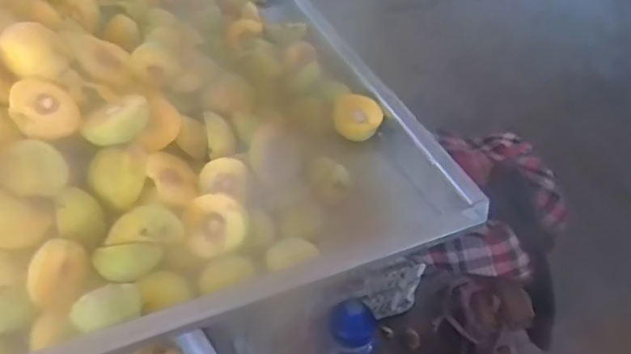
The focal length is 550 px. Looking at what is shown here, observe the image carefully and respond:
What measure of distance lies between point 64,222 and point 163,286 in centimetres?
10.2

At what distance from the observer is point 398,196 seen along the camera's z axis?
2.092 ft

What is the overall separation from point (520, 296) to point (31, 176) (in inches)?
21.00

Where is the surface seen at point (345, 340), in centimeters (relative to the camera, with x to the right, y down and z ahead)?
(4.2, 22.9, 76.6)

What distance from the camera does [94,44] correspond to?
60.8cm

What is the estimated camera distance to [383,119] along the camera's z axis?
0.68 m

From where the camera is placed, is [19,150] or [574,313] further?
[574,313]

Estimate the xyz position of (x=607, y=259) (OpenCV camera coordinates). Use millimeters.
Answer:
(534, 152, 1006)

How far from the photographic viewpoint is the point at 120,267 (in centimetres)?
48.8

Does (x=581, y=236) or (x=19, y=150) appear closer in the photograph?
(x=19, y=150)

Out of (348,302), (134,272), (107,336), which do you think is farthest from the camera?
(348,302)

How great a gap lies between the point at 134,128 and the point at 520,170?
1.602ft

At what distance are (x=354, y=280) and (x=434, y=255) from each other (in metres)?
0.25

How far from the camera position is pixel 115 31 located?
0.71 m

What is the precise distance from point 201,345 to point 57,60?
0.34 metres

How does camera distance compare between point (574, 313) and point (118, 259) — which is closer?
point (118, 259)

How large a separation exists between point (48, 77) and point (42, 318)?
22.4cm

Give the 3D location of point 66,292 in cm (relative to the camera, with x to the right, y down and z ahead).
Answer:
(-21.4, 9.9, 47.2)

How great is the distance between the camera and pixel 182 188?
0.56 meters

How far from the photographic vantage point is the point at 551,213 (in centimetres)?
69.2

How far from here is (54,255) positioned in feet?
1.49

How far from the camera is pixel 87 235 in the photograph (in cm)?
49.3

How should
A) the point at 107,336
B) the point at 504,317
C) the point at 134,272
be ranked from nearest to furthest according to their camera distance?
the point at 107,336, the point at 134,272, the point at 504,317
